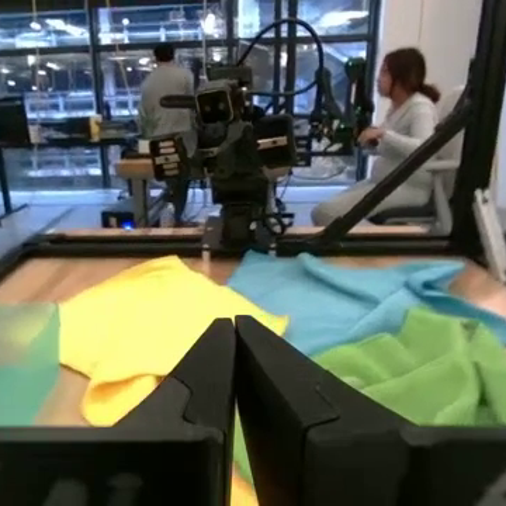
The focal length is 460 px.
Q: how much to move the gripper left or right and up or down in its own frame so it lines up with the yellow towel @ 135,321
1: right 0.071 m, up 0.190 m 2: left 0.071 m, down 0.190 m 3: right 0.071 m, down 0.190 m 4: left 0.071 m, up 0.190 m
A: 2
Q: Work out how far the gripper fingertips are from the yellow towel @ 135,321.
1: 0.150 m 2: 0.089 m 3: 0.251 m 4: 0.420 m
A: 4
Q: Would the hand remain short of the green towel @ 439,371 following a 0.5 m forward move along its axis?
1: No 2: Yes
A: 1
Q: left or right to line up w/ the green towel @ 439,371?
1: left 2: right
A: 2
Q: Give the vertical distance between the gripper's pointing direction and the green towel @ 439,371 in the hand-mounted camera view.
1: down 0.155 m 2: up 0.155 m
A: 1
